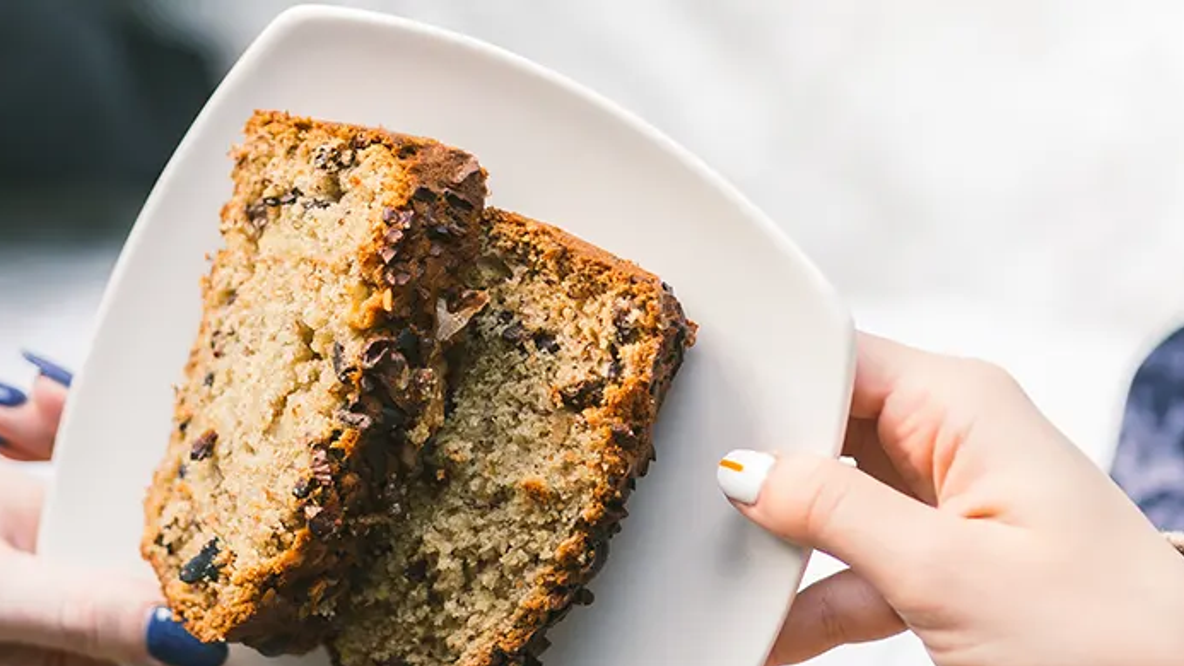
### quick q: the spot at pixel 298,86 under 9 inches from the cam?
no

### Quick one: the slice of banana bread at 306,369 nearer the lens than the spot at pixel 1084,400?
yes

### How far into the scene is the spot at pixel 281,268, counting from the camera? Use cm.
36.2 centimeters

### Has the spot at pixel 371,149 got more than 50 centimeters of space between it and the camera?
no

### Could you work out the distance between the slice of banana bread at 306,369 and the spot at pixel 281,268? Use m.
0.029 meters

